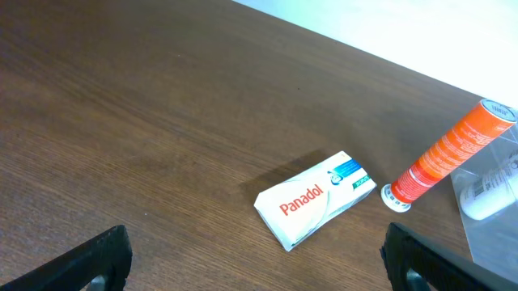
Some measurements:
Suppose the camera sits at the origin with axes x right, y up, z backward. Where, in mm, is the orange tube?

(175, 21, -197)

